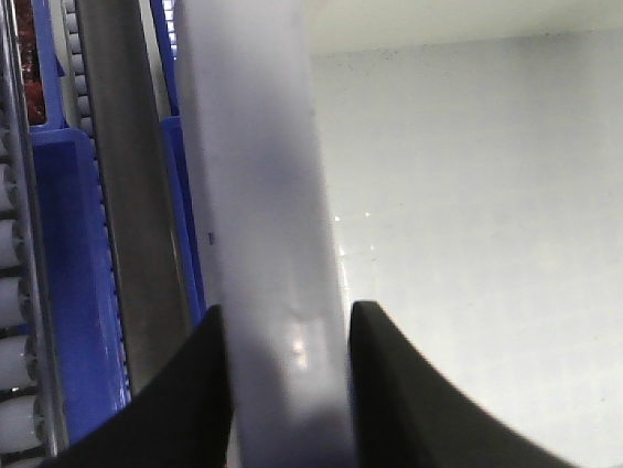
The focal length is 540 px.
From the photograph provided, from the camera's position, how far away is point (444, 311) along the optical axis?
1.002 ft

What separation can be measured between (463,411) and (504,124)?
0.26 m

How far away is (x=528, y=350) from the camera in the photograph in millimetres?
311

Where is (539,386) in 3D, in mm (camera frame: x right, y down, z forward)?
(127, 85, 318)

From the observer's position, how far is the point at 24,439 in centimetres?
31.6

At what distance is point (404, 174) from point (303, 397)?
224 mm

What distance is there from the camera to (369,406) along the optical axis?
101 mm

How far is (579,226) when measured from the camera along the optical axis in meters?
0.32

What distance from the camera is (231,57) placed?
0.09 metres

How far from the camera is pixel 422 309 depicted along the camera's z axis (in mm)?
306

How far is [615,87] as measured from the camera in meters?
0.34

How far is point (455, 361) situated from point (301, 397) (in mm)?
236

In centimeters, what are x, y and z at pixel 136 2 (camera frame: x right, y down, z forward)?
(-10.5, -13.9, 32.2)

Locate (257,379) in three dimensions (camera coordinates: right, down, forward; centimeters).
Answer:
(-0.9, 2.3, 8.8)

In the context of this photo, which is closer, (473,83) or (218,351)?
(218,351)

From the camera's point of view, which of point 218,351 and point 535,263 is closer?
point 218,351

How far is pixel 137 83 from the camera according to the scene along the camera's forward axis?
32.0cm

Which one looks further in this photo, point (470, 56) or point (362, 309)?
point (470, 56)

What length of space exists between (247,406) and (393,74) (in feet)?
0.83

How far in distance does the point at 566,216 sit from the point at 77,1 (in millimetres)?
314
